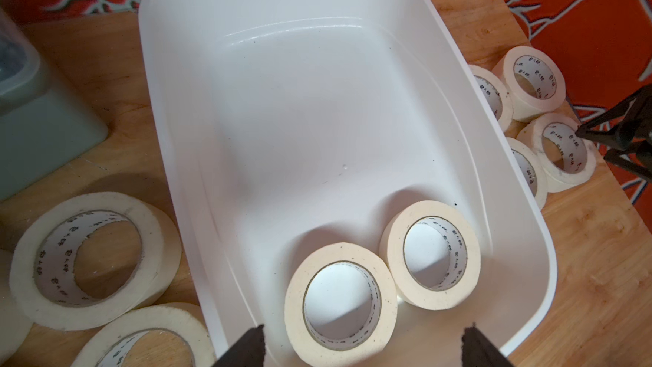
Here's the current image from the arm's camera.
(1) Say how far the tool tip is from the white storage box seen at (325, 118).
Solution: 297 mm
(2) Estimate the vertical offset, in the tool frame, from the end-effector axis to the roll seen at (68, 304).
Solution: down: 85 mm
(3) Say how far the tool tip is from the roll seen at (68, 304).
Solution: 281 mm
